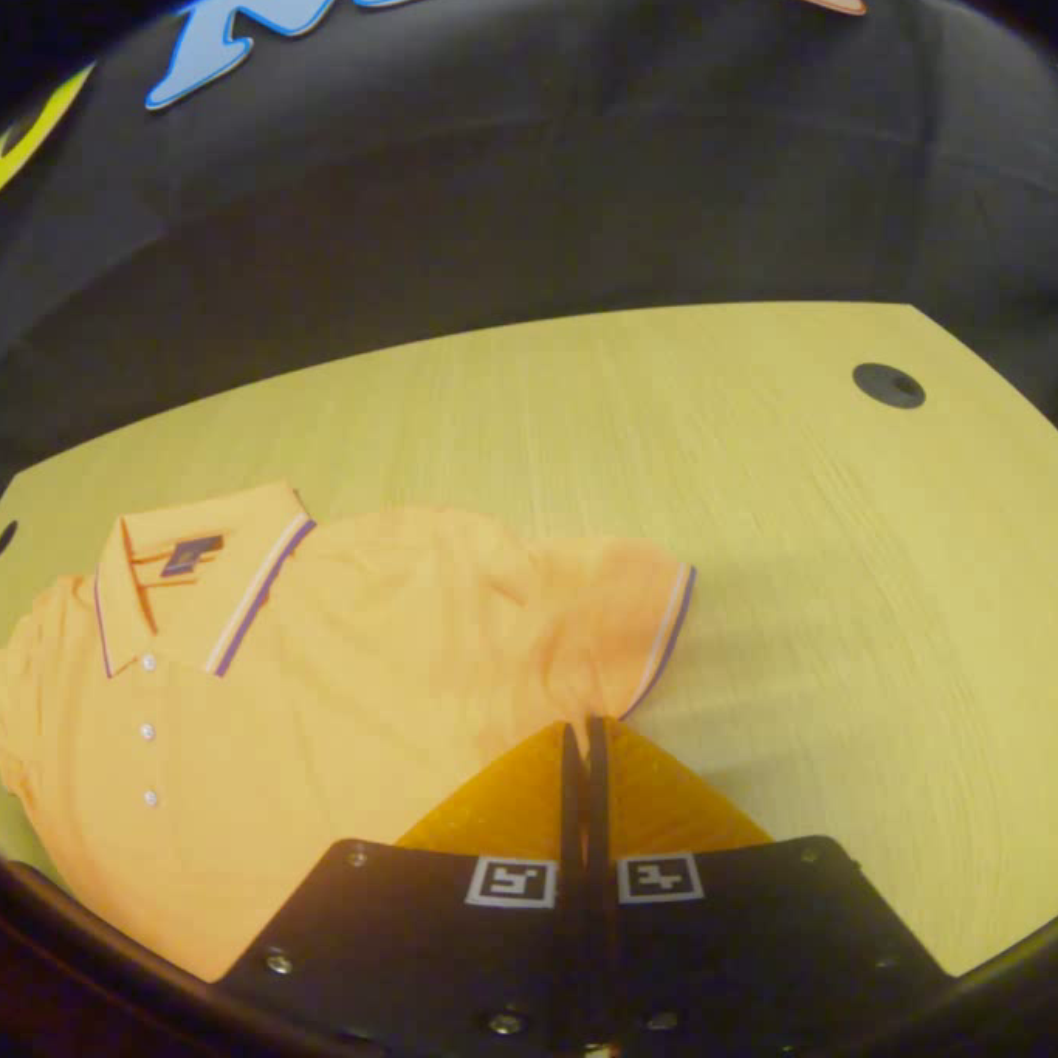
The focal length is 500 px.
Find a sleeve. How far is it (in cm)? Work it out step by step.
Location: (615, 587)
Opposite edges: (541, 628), (682, 628)
Span in the image = 682 - 541 = 141 px
True span: about 5.3 cm
Distance from the camera = focal length * true span / span in the image = 500 * 5.3 / 141 = 18.8 cm
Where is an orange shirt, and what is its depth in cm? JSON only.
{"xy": [257, 688], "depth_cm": 17.1}
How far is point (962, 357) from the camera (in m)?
0.309
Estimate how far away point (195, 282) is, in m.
0.273
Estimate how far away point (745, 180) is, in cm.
28.7
